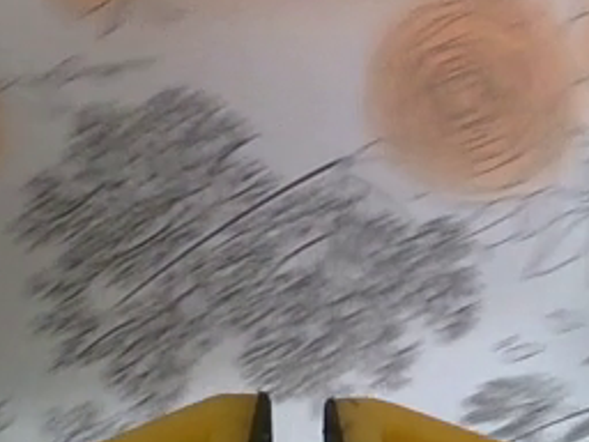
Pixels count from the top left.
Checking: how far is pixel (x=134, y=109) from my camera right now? 168 millimetres
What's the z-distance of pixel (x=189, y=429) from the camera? 85 millimetres
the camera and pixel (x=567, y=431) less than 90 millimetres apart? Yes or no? No
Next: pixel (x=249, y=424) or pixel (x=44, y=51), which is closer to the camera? Pixel (x=249, y=424)
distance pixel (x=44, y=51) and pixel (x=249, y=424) 103 millimetres
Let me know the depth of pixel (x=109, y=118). 168 millimetres
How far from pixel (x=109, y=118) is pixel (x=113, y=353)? 43 millimetres
